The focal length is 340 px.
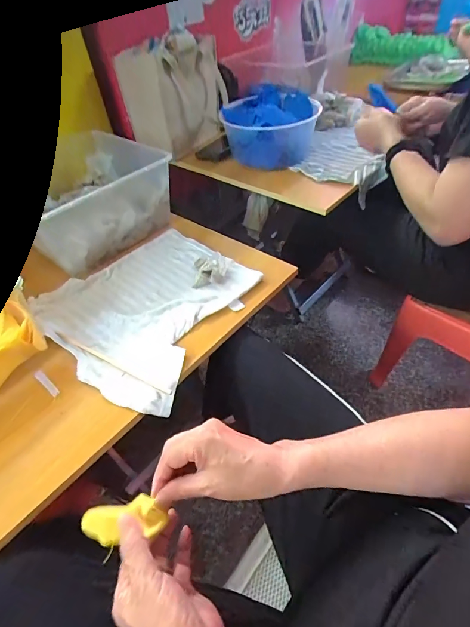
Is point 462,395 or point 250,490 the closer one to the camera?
point 250,490

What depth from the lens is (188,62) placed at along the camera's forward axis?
0.813 metres

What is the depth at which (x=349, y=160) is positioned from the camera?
780 millimetres

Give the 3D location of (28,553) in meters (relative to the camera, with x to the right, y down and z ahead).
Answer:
(-0.393, 0.457, 0.654)

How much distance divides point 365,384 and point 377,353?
0.121m

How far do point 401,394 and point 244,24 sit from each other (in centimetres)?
122.7

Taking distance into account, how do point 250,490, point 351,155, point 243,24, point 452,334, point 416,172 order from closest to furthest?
point 250,490, point 416,172, point 452,334, point 351,155, point 243,24

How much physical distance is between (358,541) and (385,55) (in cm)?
215.4

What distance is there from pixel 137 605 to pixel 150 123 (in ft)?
2.971

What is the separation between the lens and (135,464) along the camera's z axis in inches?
31.62

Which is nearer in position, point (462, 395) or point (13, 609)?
point (13, 609)

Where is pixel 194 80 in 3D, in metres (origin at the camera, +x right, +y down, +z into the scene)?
(-0.099, -0.571, 0.842)

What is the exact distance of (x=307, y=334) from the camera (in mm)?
1139

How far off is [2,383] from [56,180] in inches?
28.68

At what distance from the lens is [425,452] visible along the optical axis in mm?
324

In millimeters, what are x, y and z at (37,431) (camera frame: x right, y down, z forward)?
(-258, 154, 450)

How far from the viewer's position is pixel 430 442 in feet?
1.084

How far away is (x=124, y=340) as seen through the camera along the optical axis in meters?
0.527

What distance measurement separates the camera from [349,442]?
336mm

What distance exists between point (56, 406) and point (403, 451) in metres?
0.429

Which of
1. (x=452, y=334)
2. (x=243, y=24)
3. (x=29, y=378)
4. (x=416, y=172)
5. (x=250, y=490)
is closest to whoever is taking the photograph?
(x=250, y=490)

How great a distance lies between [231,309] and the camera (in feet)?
1.824

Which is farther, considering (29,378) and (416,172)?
(416,172)
